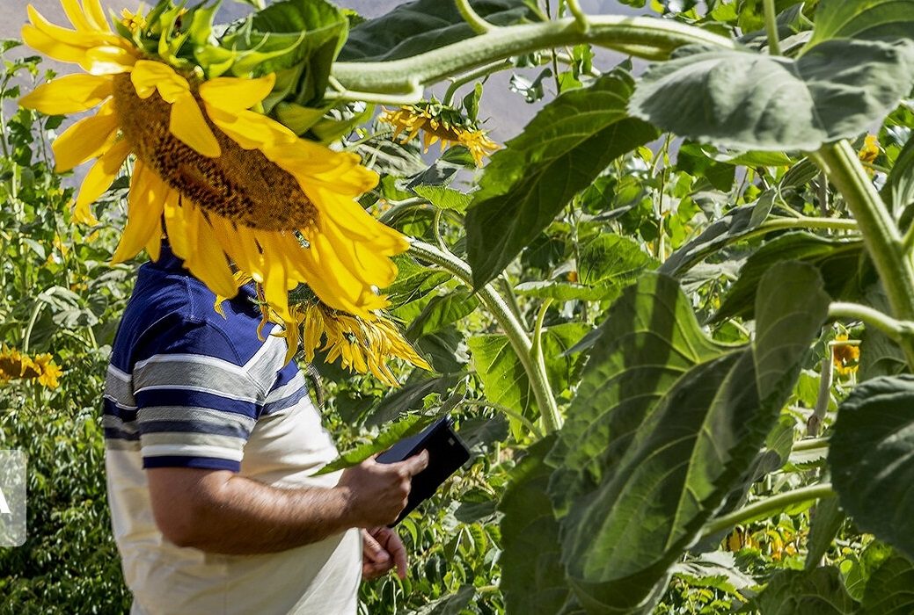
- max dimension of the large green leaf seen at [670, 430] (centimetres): 31
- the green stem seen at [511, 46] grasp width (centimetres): 2
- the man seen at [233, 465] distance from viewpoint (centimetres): 263
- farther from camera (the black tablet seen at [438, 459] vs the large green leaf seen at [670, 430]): black tablet
